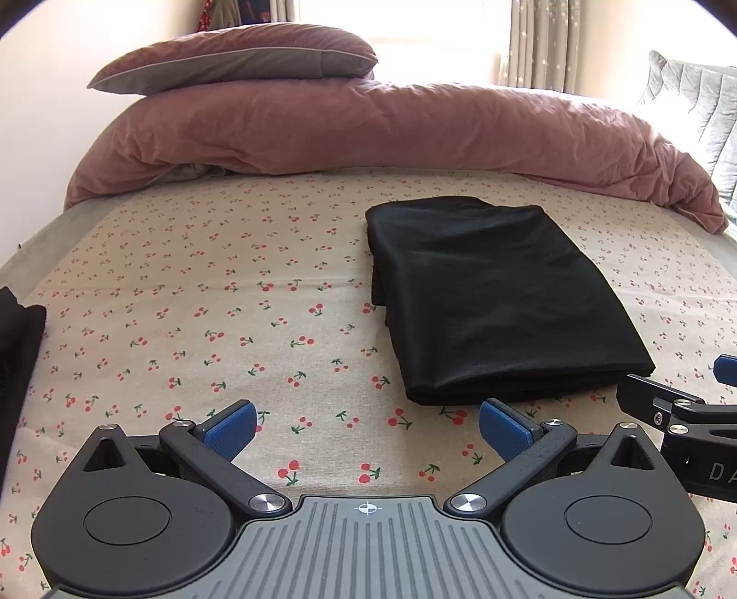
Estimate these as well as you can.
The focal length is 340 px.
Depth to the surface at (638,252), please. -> It's about 42.6 cm away.
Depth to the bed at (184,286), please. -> It's about 33.3 cm away.
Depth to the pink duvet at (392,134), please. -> It's about 53.7 cm away.
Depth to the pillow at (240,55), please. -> It's about 50.9 cm away.
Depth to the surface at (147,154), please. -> It's about 52.6 cm away.
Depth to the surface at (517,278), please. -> It's about 30.6 cm away.
